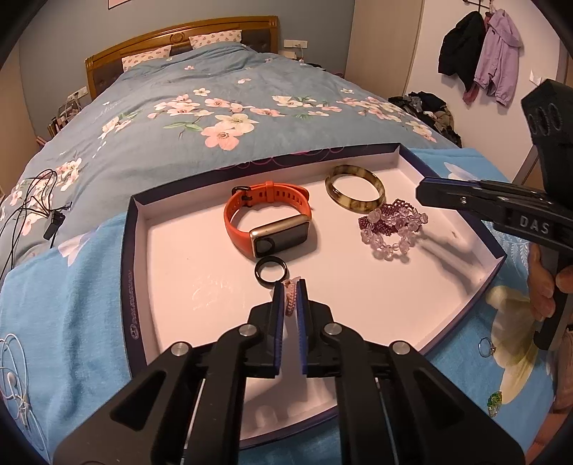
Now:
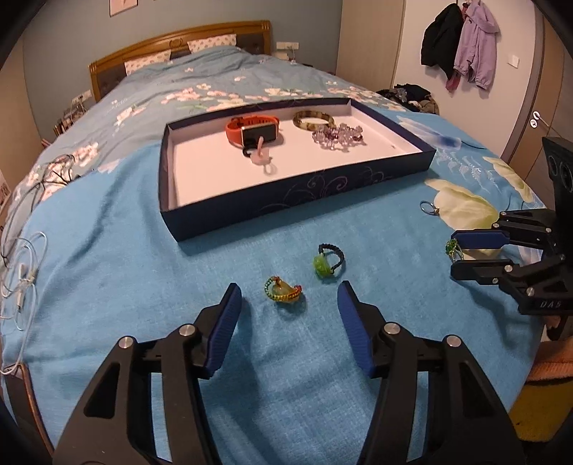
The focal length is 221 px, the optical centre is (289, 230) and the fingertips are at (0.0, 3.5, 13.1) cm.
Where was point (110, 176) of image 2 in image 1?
[70, 276]
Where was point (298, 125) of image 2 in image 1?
[335, 197]
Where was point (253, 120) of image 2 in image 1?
[267, 192]
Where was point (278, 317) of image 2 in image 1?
out of view
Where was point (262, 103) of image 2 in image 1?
[280, 153]
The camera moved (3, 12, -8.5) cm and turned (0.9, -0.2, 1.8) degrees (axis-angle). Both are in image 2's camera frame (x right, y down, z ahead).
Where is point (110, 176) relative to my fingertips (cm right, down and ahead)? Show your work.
Same point in image 1: (70, 276)
Lens distortion: too large to triangulate
Depth by eye ≈ 20.2 cm
Right of the camera ≈ -22.3 cm
Down from the camera ≈ -6.7 cm
Offset = (right, down, depth) - fingertips = (-22.3, -6.7, 20.2) - (0.0, 3.5, 13.1) = (-22.3, -10.2, 7.1) cm
Would closing now pinch that exact spot? no
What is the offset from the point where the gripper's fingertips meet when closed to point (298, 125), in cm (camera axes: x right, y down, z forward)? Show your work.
Same point in image 1: (335, 197)
Lens distortion: too large to triangulate
Depth by eye ≈ 28.3 cm
Right of the camera ≈ 1.3 cm
Down from the camera ≈ -14.7 cm
Offset = (right, down, depth) - fingertips = (1.3, -14.7, 28.3) - (0.0, 3.5, 13.1) = (1.3, -18.2, 15.2) cm
Would closing now pinch that exact spot? no
